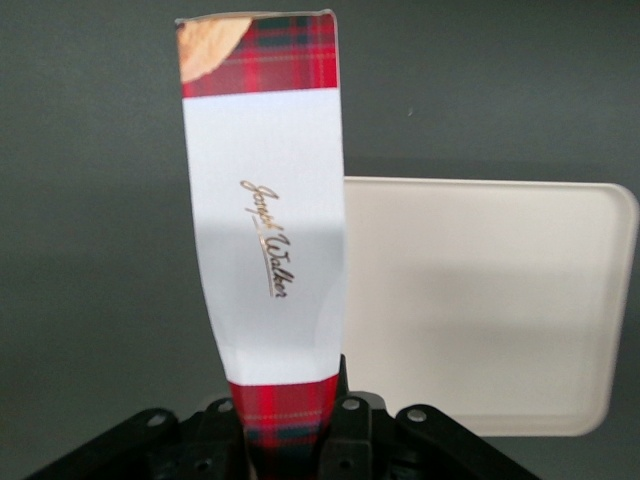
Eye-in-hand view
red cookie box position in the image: (265,240)
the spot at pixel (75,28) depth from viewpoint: 13 in
